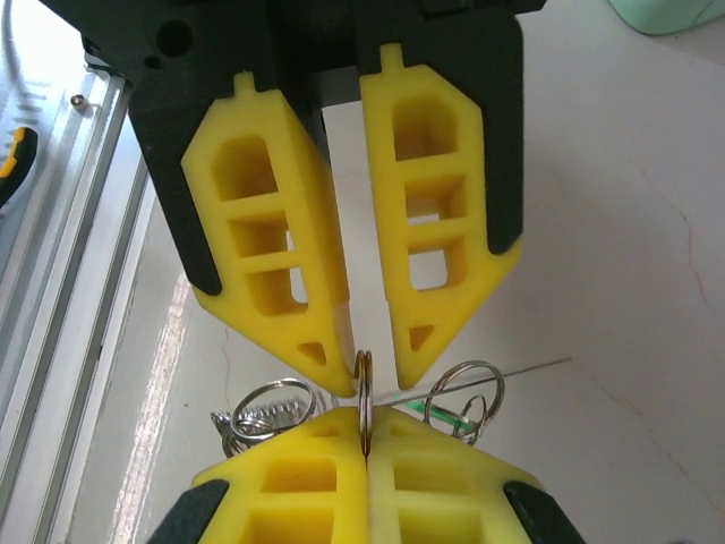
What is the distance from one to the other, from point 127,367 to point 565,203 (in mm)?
340

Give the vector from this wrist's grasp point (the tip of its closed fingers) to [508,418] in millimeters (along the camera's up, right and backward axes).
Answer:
(-67, 100, -210)

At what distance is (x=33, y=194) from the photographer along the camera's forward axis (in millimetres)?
319

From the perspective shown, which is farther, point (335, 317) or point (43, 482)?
point (43, 482)

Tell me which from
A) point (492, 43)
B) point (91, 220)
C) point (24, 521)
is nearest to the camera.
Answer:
point (492, 43)

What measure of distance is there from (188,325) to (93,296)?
70 millimetres

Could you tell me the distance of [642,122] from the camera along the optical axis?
367 millimetres

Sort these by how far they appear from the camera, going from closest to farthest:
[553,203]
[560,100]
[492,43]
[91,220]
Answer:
[492,43] → [91,220] → [553,203] → [560,100]

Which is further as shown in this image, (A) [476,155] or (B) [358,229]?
(B) [358,229]

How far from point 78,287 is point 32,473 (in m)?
0.120

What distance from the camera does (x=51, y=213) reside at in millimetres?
317

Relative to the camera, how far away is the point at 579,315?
32.4cm

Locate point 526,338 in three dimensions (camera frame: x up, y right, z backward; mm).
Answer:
(-47, 119, -318)

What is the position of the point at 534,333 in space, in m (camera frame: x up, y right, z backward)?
(-0.044, 0.125, -0.319)

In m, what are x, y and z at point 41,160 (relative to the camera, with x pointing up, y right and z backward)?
(0.082, -0.235, -0.325)

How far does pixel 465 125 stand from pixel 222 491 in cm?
6.6

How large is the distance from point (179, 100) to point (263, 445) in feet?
0.196

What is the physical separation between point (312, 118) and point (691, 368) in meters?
0.345

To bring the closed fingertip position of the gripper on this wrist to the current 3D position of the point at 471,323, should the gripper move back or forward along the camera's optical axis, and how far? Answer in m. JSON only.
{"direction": "forward", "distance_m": 0.224}

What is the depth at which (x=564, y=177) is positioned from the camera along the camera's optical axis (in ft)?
1.150

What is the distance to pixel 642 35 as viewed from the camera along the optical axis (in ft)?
1.274

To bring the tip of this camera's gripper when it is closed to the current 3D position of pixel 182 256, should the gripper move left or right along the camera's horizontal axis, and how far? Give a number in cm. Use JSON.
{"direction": "left", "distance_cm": 3.4}

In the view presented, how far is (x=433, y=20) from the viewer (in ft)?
0.225

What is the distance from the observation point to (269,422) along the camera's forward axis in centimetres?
29.6

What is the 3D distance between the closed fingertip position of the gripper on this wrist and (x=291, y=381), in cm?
21.4

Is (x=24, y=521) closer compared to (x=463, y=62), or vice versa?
(x=463, y=62)

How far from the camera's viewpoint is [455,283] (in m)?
0.083
